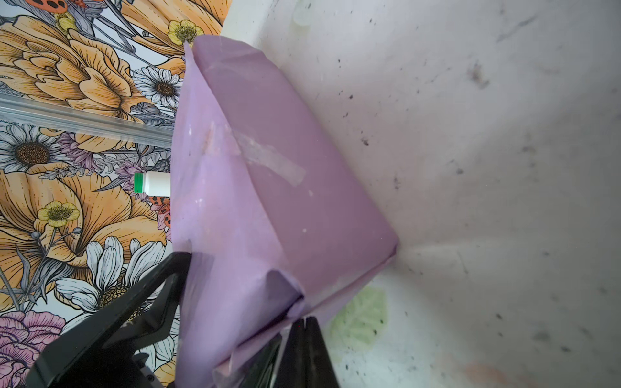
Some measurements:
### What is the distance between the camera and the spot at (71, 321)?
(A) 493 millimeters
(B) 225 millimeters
A

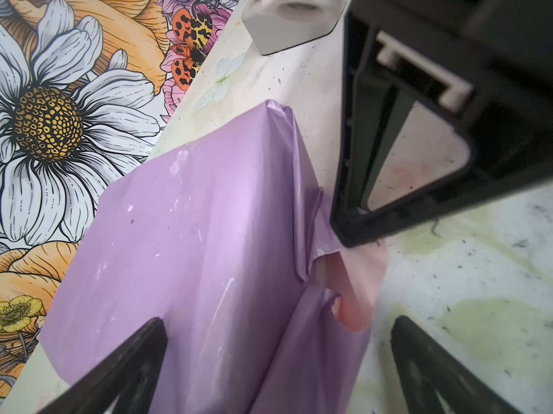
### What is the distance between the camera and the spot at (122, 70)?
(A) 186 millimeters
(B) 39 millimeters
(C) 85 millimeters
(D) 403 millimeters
D

